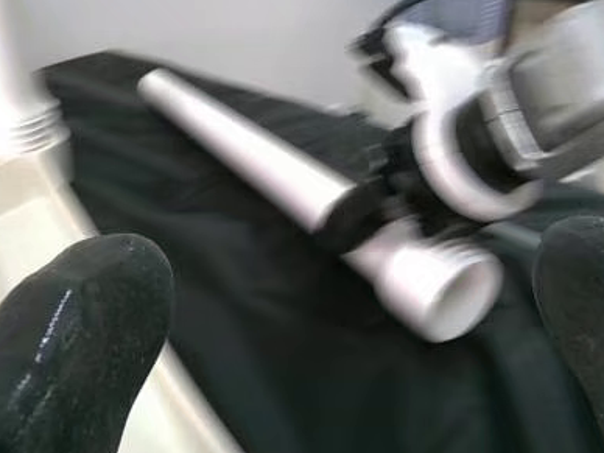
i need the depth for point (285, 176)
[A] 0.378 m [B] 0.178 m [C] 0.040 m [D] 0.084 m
A
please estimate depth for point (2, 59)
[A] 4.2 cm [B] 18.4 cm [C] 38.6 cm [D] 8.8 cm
C
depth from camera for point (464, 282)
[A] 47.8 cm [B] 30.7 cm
B
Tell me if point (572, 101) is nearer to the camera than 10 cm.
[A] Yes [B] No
B
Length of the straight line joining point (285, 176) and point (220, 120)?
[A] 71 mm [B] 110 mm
B
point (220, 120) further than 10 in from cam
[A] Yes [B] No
A
